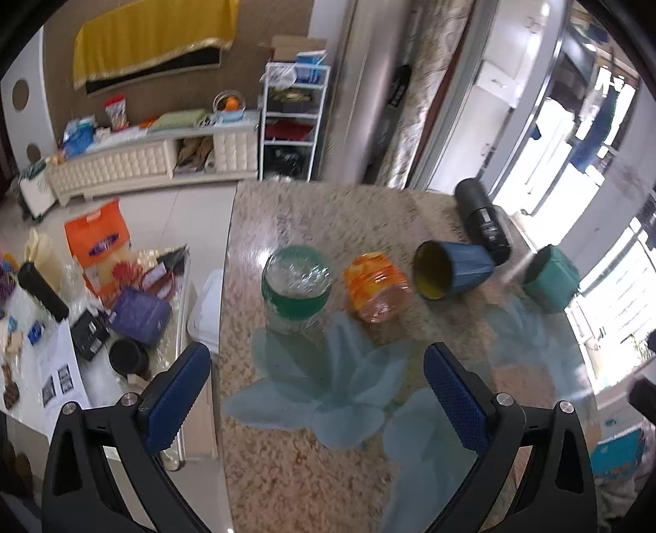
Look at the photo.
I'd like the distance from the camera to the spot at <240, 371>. about 9.0 inches
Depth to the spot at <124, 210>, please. about 51.1 inches
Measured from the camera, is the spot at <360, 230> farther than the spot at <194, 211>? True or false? false
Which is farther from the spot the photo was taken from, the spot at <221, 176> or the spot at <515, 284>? the spot at <221, 176>
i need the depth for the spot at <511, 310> about 13.5 inches
